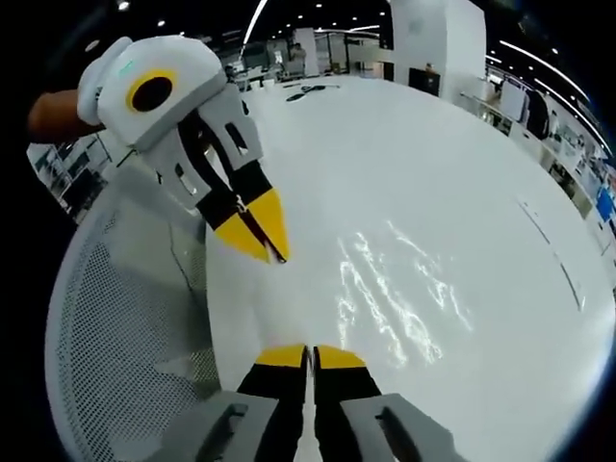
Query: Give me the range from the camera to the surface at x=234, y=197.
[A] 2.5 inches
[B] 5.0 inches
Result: B
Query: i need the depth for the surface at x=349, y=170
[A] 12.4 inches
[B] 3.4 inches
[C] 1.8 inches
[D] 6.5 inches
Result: A
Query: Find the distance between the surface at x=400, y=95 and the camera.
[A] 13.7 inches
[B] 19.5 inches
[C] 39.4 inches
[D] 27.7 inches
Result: D
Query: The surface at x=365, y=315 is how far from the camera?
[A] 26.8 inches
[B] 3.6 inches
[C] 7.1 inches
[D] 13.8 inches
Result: C
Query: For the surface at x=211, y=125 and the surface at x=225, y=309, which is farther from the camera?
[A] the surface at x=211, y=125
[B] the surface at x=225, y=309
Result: B
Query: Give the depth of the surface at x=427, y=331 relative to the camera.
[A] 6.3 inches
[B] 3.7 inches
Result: A
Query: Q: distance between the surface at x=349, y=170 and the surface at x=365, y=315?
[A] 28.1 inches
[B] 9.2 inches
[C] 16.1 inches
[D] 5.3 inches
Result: B
